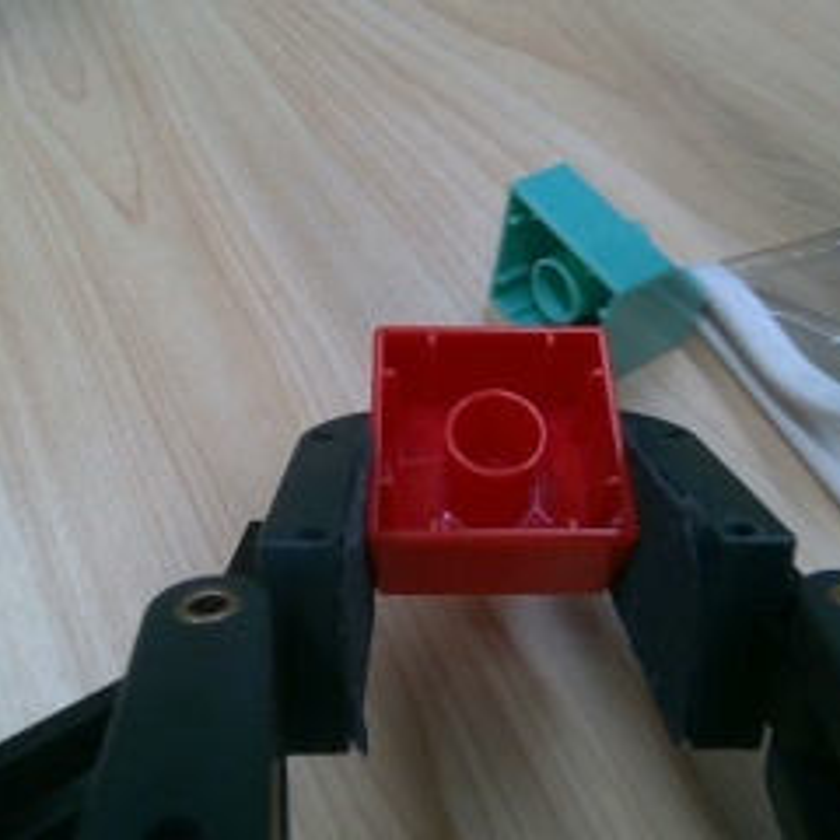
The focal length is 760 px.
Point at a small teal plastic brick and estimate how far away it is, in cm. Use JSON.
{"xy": [582, 271], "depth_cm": 13.8}
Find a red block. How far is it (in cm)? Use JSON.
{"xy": [498, 495], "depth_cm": 9.2}
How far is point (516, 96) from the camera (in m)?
0.207
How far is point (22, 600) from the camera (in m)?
0.124
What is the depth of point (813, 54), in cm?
22.8
